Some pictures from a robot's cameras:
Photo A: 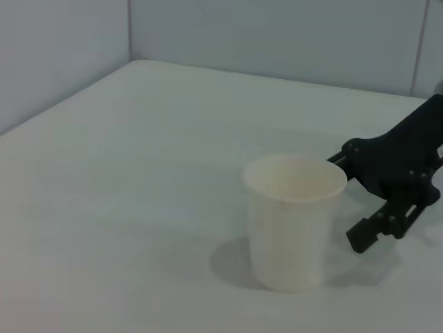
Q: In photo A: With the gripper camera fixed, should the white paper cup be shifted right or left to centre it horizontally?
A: Left.
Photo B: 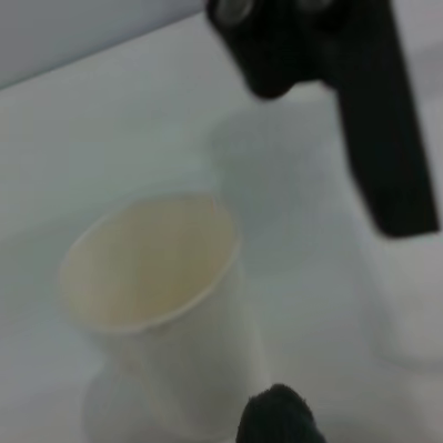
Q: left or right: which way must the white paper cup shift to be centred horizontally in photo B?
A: Right.
